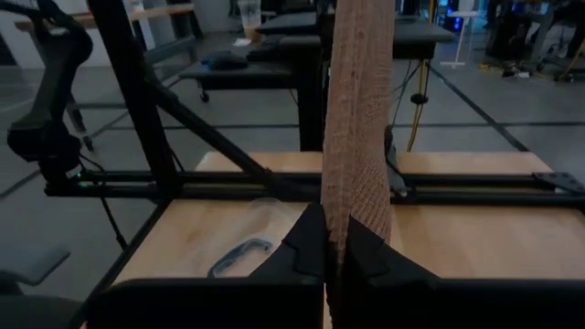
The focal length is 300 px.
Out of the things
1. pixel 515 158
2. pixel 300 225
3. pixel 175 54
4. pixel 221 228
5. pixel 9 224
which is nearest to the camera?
pixel 300 225

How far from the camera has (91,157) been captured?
90.25 inches

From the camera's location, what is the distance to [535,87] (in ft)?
10.22

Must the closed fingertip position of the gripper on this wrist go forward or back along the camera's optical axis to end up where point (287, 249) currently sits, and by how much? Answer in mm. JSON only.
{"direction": "back", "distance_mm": 40}

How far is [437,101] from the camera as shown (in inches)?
116.31

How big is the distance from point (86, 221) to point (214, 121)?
1459 millimetres

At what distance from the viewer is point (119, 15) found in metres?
0.41

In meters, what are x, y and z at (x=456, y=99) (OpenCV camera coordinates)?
(1.640, -0.675, 2.984)

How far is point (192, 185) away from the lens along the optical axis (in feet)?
1.96

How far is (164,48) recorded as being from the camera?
2.59 metres

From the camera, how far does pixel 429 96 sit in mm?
3113

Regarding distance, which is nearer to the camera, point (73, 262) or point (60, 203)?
point (73, 262)

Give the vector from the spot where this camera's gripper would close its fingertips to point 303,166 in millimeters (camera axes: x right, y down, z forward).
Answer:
(8, -16, 523)

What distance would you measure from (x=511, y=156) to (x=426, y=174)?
0.21m

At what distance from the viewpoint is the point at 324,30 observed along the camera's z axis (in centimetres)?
57.5

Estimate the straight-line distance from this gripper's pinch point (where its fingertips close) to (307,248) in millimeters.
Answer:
40

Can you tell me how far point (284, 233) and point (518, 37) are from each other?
4799 mm

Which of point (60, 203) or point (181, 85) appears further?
point (181, 85)

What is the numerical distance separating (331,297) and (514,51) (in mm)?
5051

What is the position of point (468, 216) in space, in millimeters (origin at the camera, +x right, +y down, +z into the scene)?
(288, 84, 488)

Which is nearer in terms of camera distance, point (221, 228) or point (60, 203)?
point (221, 228)

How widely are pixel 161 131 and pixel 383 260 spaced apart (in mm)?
528

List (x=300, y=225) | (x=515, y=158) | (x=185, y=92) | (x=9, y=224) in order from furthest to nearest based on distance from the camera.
1. (x=185, y=92)
2. (x=9, y=224)
3. (x=515, y=158)
4. (x=300, y=225)

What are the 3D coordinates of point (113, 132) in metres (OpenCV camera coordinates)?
(-1.654, -0.297, 2.671)

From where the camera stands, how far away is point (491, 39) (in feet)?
13.23

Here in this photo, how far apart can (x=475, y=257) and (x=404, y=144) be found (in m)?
1.96

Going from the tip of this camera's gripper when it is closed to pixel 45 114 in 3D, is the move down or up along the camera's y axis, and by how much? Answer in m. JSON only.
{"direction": "up", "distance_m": 0.115}
